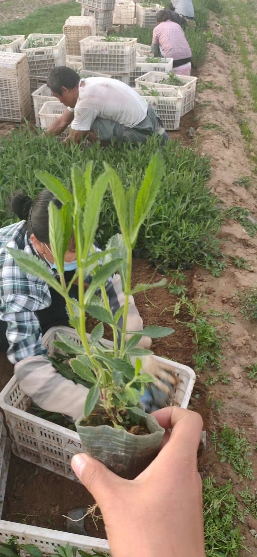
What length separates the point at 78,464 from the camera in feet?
3.28

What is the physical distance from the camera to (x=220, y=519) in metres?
1.85

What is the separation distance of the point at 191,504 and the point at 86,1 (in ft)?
32.2

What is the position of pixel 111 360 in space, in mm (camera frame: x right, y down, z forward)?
(-36, 175, 891)

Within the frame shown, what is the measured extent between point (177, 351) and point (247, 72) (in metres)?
7.94

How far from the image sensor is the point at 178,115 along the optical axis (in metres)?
5.25

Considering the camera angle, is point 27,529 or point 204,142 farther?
point 204,142

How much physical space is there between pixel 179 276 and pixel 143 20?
324 inches

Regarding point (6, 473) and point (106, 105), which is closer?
point (6, 473)

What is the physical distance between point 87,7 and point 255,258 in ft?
25.4

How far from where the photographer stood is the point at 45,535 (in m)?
1.42

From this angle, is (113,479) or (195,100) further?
(195,100)

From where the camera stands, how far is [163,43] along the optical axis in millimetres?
6344

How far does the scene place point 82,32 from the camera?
6980 millimetres

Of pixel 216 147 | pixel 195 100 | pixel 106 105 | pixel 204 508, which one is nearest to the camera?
pixel 204 508

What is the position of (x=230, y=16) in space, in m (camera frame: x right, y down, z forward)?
(3.20, -8.21, 13.10)

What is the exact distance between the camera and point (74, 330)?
204cm

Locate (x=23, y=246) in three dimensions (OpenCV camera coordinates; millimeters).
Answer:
(-496, -153, 1982)

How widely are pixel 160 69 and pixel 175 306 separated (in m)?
4.47

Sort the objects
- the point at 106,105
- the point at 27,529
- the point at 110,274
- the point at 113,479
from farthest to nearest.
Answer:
1. the point at 106,105
2. the point at 27,529
3. the point at 113,479
4. the point at 110,274

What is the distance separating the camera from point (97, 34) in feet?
26.8

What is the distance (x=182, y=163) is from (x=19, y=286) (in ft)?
7.93

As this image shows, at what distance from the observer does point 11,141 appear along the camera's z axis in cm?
394
